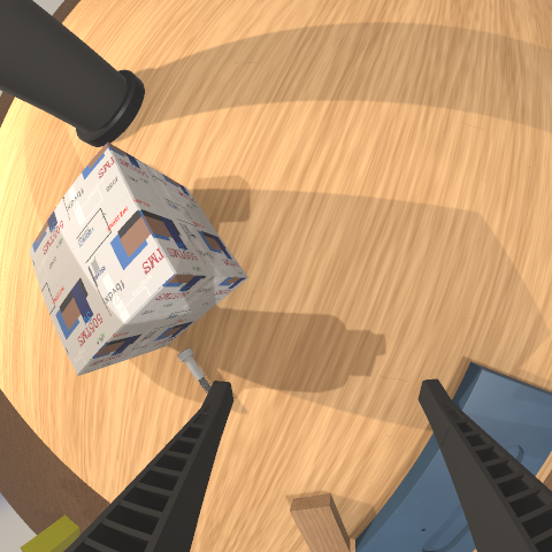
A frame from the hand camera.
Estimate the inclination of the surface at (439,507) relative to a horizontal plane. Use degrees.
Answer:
0°
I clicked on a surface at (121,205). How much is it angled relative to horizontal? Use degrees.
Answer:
0°
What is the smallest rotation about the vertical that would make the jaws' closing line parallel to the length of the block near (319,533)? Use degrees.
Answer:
72°
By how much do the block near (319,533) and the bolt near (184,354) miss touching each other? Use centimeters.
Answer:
10.5 cm
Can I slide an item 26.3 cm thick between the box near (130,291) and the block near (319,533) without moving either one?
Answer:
no
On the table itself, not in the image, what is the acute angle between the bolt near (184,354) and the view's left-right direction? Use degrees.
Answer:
55°
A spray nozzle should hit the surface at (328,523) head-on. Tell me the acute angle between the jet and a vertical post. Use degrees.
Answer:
1°
